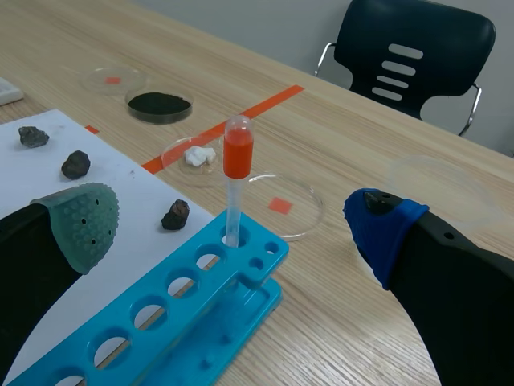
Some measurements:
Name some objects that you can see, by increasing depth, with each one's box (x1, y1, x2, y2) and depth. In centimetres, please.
- plastic pipette: [223, 116, 254, 247]; 12.4 cm
- white plastic object: [225, 179, 245, 248]; 15.8 cm
- blue test tube rack: [9, 212, 288, 386]; 16.7 cm
- white paper sheet: [0, 110, 213, 384]; 26.8 cm
- dark rock: [161, 199, 190, 230]; 27.5 cm
- dark rock: [61, 150, 91, 179]; 30.7 cm
- clear petri dish: [242, 173, 324, 241]; 32.6 cm
- dark rock: [18, 126, 49, 148]; 32.7 cm
- white plastic object: [184, 146, 216, 167]; 34.6 cm
- white cotton ball: [184, 146, 206, 167]; 34.6 cm
- clear petri dish: [161, 137, 226, 187]; 34.8 cm
- white cotton ball: [203, 148, 216, 165]; 35.3 cm
- white plastic object: [0, 78, 24, 105]; 38.4 cm
- clear petri dish: [385, 155, 503, 232]; 38.6 cm
- black powder: [128, 92, 192, 124]; 42.5 cm
- clear petri dish: [81, 67, 147, 96]; 47.0 cm
- black chair: [314, 0, 496, 136]; 102.6 cm

